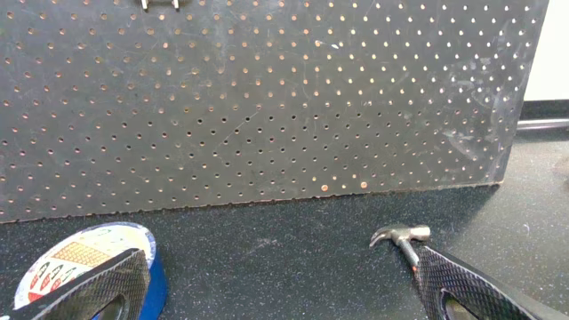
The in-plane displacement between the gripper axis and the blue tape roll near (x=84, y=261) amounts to 0.162 meters to the left and 0.108 meters down.
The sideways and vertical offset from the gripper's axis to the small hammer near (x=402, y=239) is 0.118 meters to the right and 0.134 meters down.
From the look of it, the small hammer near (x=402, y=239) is 0.293 meters from the camera.
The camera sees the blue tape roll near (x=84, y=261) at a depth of 0.234 meters.
